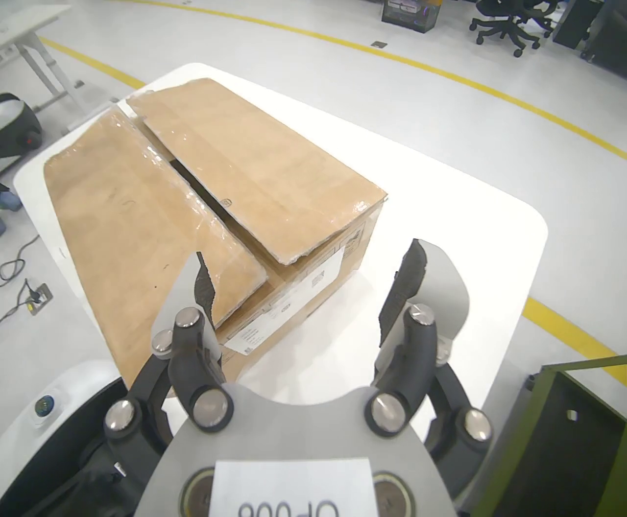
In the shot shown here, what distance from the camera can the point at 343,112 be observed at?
4.906 feet

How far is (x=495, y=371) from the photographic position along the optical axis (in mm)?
273

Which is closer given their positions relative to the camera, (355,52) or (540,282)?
(540,282)

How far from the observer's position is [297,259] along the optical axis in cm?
18.1

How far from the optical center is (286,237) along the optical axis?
6.84 inches

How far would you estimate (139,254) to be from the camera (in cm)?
18.8

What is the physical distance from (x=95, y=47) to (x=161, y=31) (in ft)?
2.392

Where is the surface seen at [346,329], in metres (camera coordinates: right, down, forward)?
(0.059, 0.102, 0.308)

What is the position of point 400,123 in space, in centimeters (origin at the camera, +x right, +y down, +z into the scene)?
(62.5, -81.3, 142.1)

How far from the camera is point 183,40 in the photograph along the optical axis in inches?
85.05

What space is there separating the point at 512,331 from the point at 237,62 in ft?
8.076

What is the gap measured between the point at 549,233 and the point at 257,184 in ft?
4.817

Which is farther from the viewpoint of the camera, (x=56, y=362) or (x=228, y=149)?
(x=56, y=362)

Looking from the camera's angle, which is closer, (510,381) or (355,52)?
(510,381)

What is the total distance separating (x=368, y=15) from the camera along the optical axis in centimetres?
220.6

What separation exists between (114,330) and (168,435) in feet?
0.428

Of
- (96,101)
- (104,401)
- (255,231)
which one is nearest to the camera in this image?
(255,231)

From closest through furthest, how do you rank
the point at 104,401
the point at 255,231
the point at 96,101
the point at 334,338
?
the point at 255,231
the point at 334,338
the point at 104,401
the point at 96,101

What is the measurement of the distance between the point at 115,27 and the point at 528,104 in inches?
168.69

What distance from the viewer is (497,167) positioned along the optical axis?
4.025 feet

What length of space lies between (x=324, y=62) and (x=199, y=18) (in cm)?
177.9

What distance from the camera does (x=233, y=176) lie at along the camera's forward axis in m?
0.210

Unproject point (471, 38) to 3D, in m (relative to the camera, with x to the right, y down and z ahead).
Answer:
(1.599, -2.001, 1.936)
